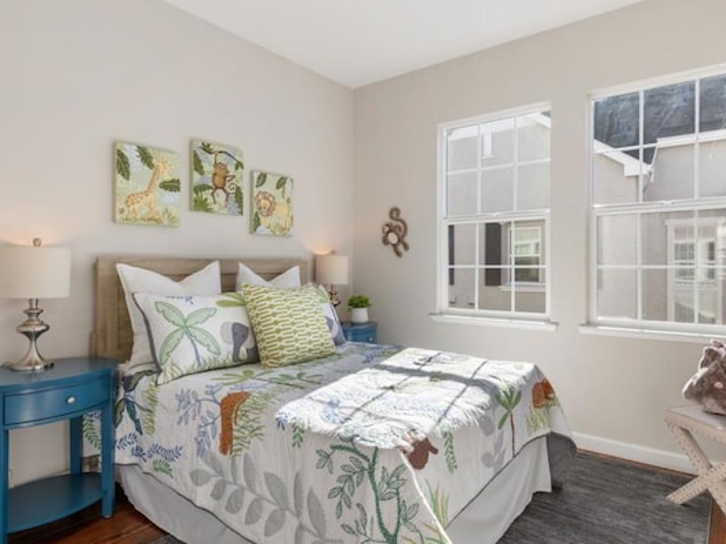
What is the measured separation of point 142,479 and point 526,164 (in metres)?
2.98

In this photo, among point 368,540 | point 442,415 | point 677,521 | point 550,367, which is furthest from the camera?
point 550,367

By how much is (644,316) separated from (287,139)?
2769 mm

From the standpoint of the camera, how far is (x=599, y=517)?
2.17 meters

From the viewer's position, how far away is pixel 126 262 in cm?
268

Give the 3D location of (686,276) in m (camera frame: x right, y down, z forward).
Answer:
(1.91, 0.02, 2.70)

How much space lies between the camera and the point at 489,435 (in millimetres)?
1872

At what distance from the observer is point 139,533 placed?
2.16m

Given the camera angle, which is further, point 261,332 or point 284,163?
point 284,163

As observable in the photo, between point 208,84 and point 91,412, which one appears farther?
point 208,84

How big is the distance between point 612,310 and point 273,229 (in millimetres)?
2395

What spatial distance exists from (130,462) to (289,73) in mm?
2832

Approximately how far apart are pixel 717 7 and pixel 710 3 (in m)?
0.05

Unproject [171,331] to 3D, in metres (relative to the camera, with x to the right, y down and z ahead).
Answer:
(-0.90, 0.28, 2.30)

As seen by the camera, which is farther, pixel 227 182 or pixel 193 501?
pixel 227 182

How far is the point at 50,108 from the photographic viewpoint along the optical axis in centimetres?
246

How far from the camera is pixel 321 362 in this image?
250cm

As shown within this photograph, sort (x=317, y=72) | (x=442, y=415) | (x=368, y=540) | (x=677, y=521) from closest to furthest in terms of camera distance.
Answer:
(x=368, y=540)
(x=442, y=415)
(x=677, y=521)
(x=317, y=72)

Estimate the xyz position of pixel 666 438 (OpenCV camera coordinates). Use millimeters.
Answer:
(1768, 972, 2679)

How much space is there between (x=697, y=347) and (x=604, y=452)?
0.86 meters

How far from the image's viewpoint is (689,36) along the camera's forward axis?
2587mm

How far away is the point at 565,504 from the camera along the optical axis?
7.54 ft

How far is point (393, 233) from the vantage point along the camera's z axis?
12.9ft
